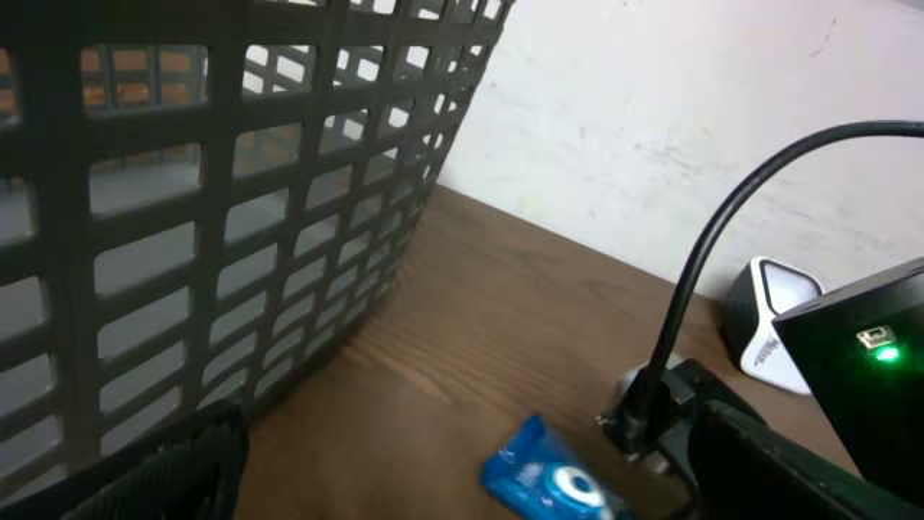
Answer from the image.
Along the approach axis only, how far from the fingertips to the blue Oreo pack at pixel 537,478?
About 11.4 centimetres
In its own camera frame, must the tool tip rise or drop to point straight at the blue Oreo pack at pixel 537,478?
Down
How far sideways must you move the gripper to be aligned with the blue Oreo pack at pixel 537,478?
Right: 4.2 centimetres
